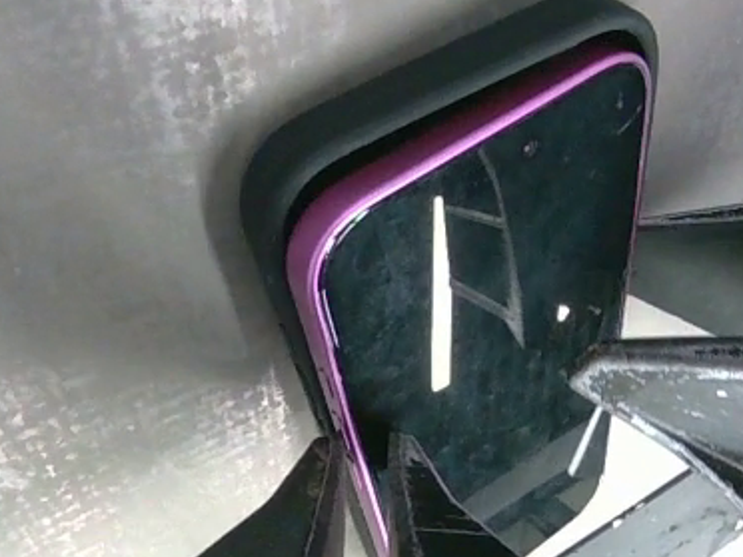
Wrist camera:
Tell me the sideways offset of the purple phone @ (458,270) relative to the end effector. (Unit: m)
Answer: Something like 0.016 m to the right.
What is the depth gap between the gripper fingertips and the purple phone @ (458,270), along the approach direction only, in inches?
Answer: About 0.7 in along the axis.
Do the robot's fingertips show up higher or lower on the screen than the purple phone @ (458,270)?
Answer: In the photo, the robot's fingertips appear lower than the purple phone @ (458,270).
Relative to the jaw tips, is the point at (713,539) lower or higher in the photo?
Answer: The point at (713,539) is lower in the photo.
